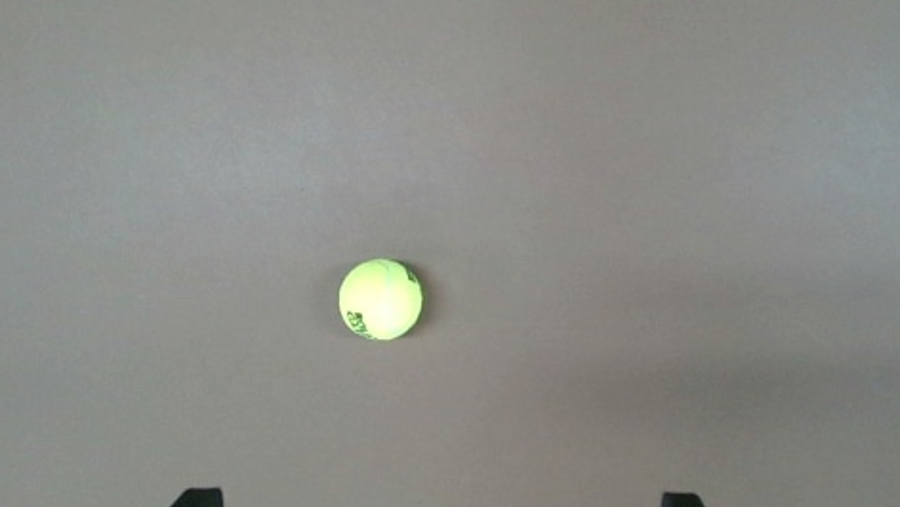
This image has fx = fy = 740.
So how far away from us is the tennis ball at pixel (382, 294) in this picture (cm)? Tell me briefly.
59.3 centimetres.

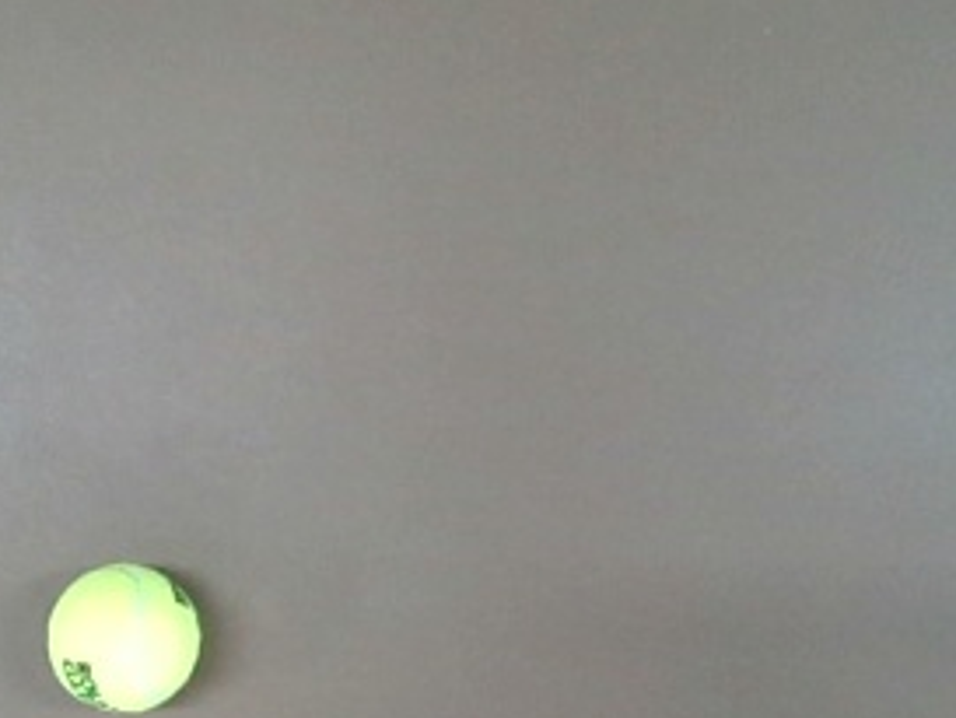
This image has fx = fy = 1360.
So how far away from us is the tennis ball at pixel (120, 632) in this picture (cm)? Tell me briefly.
59.3 centimetres.

